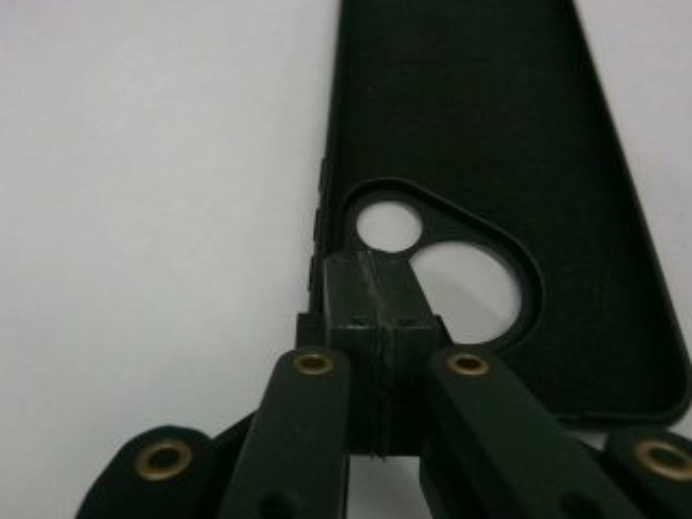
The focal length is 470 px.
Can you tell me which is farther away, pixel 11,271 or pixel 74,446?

pixel 11,271

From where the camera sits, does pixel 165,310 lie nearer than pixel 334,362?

No.

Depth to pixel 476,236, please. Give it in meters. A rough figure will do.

0.13

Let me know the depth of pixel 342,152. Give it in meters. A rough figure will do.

0.14

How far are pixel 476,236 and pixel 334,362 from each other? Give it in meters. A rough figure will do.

0.07

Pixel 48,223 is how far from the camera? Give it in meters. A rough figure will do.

0.13

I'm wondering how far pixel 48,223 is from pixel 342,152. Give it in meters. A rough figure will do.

0.09

